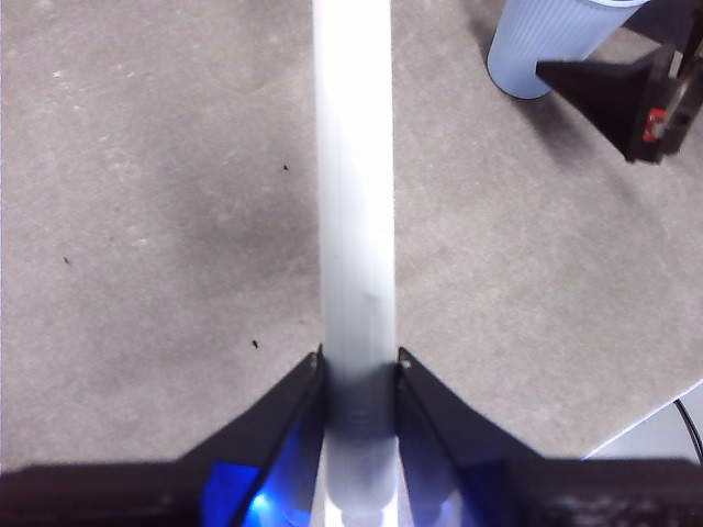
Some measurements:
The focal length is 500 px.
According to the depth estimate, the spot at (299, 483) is 0.100 metres from the camera.
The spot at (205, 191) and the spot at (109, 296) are 0.089 metres apart.
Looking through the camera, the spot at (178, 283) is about 0.309 metres away.
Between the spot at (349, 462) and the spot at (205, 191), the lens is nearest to the spot at (349, 462).
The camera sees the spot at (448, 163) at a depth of 0.362 metres.
